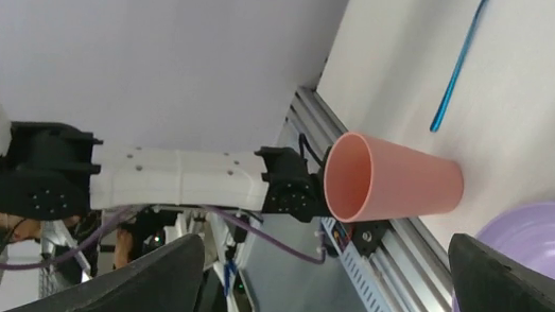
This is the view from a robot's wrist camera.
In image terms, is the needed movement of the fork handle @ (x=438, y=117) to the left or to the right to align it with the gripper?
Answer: left
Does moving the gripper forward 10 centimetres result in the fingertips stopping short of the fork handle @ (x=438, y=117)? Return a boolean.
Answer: true
